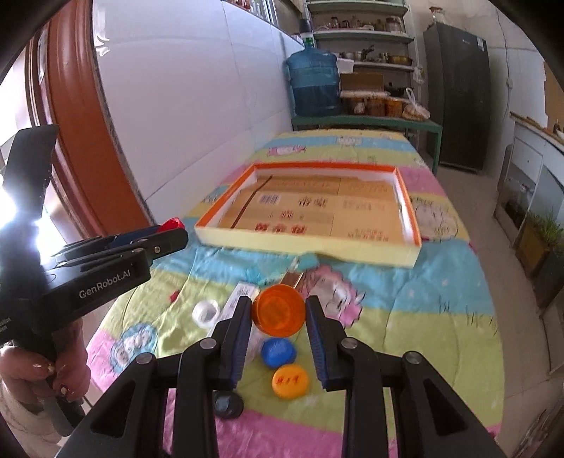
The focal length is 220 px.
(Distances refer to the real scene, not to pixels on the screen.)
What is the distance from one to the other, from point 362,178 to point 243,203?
0.777 feet

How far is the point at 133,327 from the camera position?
220 mm

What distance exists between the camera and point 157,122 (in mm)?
299

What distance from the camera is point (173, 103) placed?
321 mm

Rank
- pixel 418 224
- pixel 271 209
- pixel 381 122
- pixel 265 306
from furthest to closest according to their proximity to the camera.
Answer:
1. pixel 381 122
2. pixel 271 209
3. pixel 418 224
4. pixel 265 306

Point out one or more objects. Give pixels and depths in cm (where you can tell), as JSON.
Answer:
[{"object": "red lid", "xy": [171, 224]}, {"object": "black lid", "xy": [228, 405], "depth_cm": 13.9}, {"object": "white printed box", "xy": [241, 294]}, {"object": "orange lid", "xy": [279, 310], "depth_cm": 11.9}, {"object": "white lid", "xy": [206, 312], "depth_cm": 22.1}, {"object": "yellow-orange lid", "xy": [290, 381], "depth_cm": 15.1}]

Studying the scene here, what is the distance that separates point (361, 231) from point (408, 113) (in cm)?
103.1

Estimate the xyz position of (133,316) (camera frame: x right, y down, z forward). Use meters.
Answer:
(-0.197, 0.095, 0.233)

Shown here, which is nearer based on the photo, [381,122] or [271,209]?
[271,209]

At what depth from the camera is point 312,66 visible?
80.5 centimetres

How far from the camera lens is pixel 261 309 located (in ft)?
0.387

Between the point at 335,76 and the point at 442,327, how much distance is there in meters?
1.192

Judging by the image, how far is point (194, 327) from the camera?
21.5cm

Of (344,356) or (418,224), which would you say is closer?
(344,356)

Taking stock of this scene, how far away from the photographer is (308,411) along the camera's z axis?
0.137m

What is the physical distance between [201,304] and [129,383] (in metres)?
0.185

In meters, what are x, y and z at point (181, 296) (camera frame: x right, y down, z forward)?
(-0.125, 0.064, 0.251)

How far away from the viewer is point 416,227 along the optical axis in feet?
0.743
